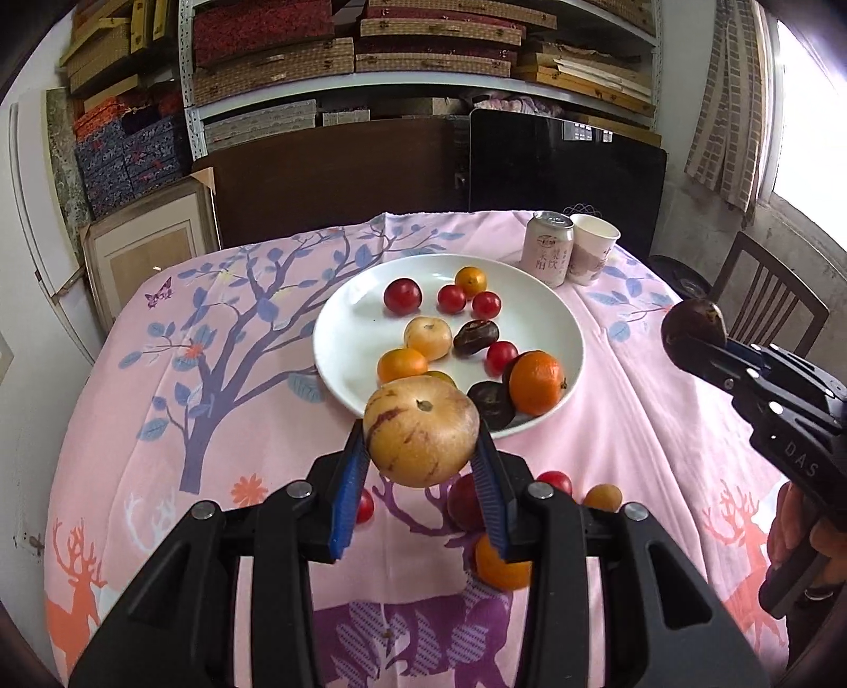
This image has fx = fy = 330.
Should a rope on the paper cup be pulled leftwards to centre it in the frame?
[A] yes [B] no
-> [A] yes
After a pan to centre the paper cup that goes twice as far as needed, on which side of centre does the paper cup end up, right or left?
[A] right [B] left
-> [B] left
